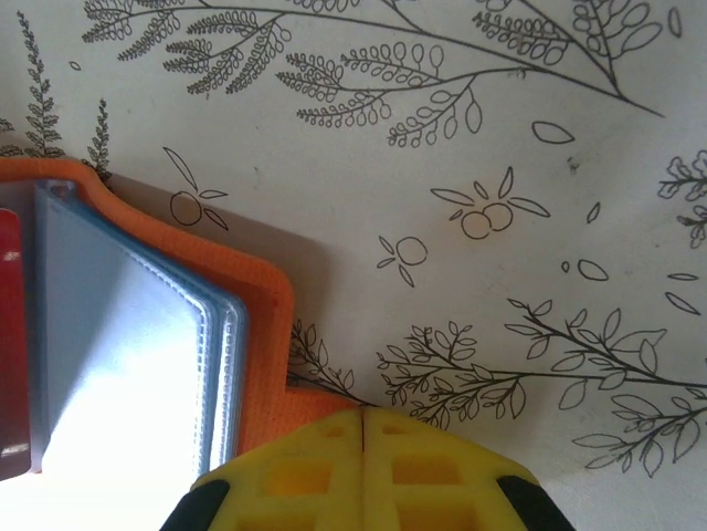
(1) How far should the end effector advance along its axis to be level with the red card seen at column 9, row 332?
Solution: about 1.7 centimeters
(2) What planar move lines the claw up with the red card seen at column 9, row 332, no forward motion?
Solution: 8.4 centimeters to the left, then 1.4 centimeters up
